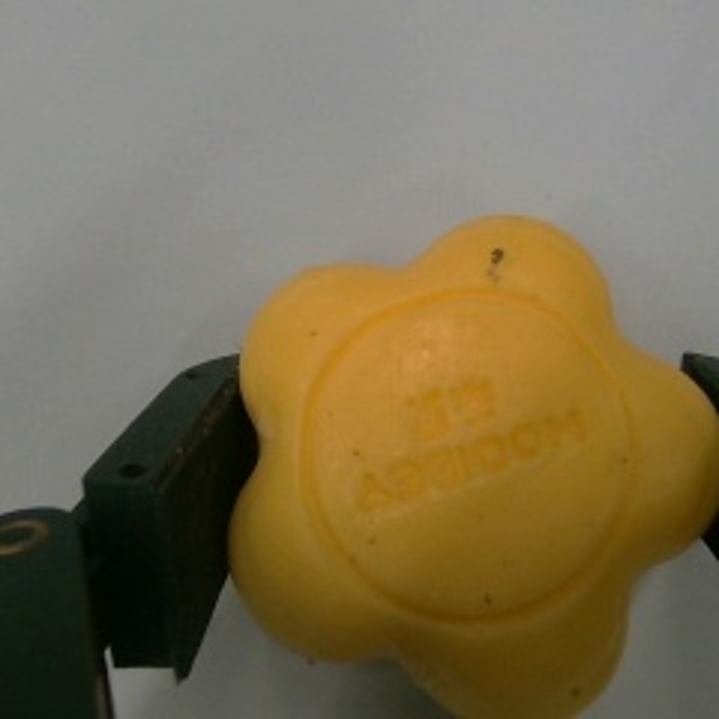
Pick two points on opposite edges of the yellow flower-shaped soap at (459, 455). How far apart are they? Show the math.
Physical size ~ 5.1 cm
Edge pixels: (330, 657), (587, 256)
Size in the image = sqrt((587 - 330)**2 + (657 - 256)**2) = 476 px
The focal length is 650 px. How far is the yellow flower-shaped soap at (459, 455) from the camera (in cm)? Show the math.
Depth = focal length * physical size / size in the image = 650 * 5.1 / 476 = 7.0 cm
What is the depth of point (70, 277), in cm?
12.0
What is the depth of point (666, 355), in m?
0.111
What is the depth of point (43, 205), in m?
0.124
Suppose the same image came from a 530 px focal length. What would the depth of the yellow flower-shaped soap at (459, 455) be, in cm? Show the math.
Depth = focal length * physical size / size in the image = 530 * 5.1 / 476 = 5.7 cm
